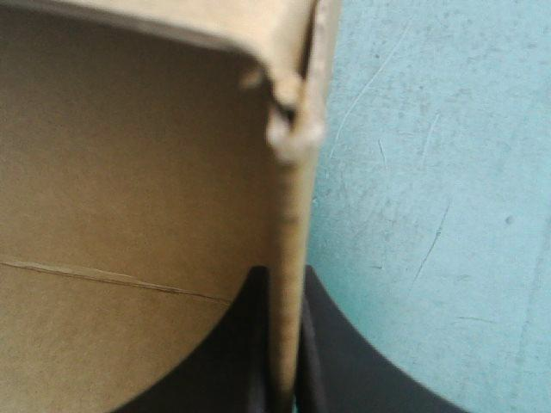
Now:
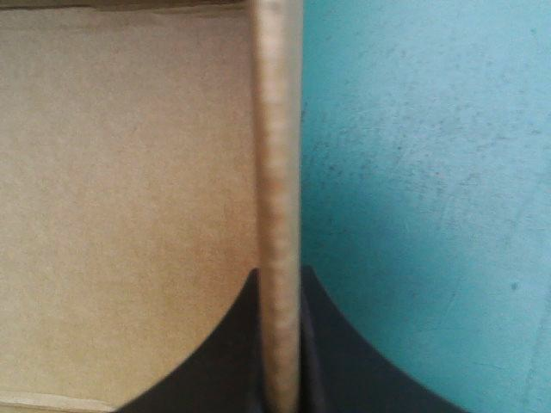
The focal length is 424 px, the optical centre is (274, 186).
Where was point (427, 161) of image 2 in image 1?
[406, 67]
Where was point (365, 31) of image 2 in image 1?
out of view
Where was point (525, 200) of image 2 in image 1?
[519, 118]
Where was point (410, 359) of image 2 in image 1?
[381, 317]
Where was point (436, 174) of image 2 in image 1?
[417, 83]
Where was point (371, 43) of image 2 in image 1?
out of view
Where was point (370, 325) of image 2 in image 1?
[330, 276]
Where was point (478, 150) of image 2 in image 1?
[466, 56]
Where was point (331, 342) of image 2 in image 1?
on the gripper
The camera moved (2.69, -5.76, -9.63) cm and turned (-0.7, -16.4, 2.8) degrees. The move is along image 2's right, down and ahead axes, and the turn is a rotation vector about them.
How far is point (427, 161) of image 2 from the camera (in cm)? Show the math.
In image 1: (406, 67)
Lens distortion: small
Without the rotation = (406, 67) rotated by (0.7, 16.4, -2.8) degrees = (550, 33)
Disparity in y = 33 - 161 = -128 px
Pixels from centre = 33 - 186 = -153 px
Depth = (focal length * move down - pixels from centre * move ahead) / disparity = (424 * (-5.76) - (-153) * (-9.63)) / (-128) = (-2442.24 - 1473.39) / (-128) = -3915.63 / (-128) = 30.6 cm
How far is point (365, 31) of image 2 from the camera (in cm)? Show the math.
In image 1: out of view, so can't triangulate
Estimated depth ~ 33.4 cm
